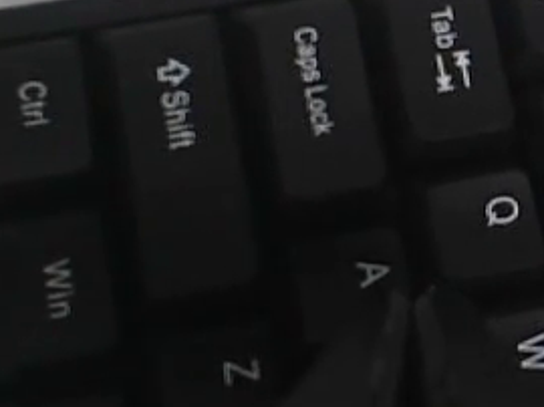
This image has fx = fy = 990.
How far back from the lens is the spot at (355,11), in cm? Close to 14.0 cm.
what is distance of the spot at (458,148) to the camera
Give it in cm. Somewhere near 13.4 cm.
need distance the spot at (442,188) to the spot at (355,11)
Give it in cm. Just about 2.9 cm.
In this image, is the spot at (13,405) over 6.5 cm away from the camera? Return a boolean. True
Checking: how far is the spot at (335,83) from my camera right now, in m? The camera is 0.136 m from the spot at (335,83).
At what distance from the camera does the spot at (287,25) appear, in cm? 13.8 cm or so.
